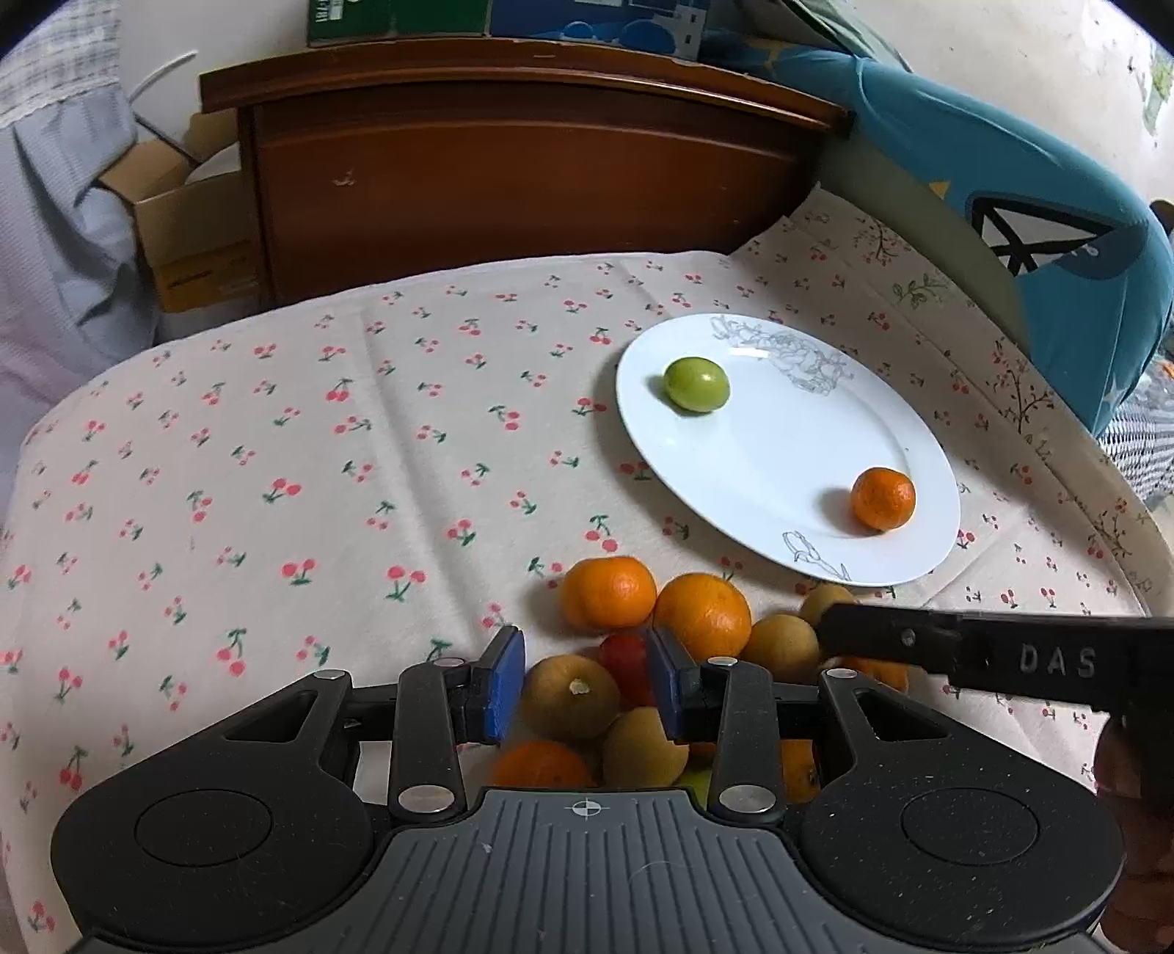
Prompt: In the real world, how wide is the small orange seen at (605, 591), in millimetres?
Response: 32 mm.

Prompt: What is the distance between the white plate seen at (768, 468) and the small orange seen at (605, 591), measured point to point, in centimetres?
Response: 12.4 cm.

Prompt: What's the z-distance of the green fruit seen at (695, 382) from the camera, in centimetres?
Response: 26.1 cm.

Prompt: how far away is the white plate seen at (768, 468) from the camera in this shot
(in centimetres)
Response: 25.8 cm.

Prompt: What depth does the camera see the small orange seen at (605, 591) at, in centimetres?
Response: 17.7 cm.

